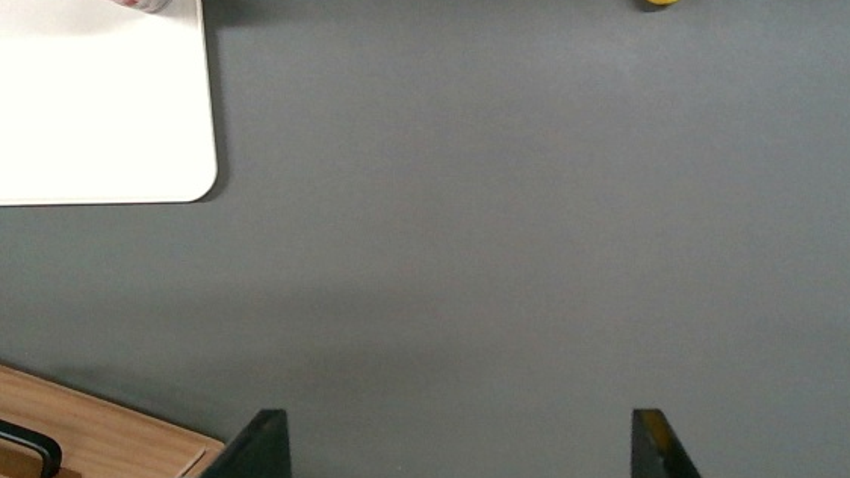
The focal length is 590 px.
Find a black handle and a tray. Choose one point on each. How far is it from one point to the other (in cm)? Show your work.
Black handle: at (49, 450), depth ≈ 49.2 cm
Tray: at (106, 97), depth ≈ 57.0 cm
Difference in the image plane ≈ 31.7 cm
Depth difference = 57.0 - 49.2 = 7.8 cm
Total distance = √(difference in the image plane² + depth difference²) = √(31.7² + 7.8²) = 32.6 cm
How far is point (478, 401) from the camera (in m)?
0.627
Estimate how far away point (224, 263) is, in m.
0.600
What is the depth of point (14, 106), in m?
0.569
